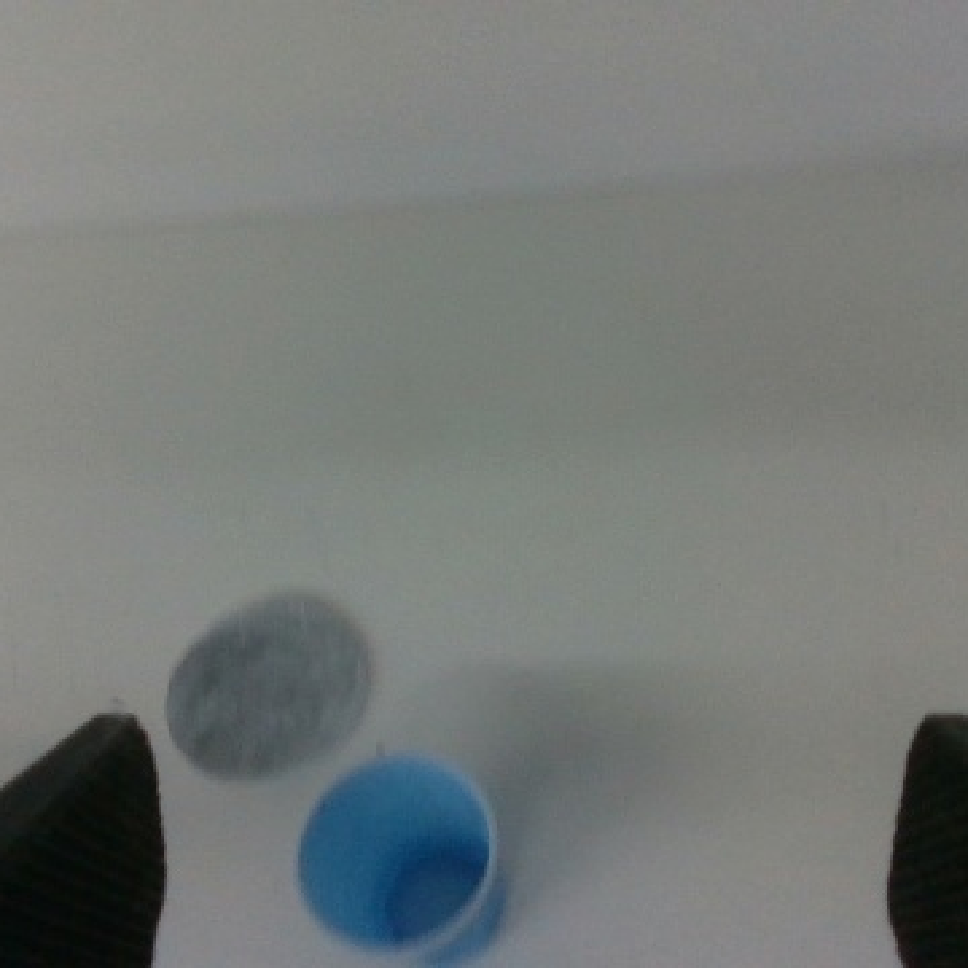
width of the mat: 0.094 metres.
depth to the cup: 0.465 metres.
estimated depth of the mat: 0.540 metres.
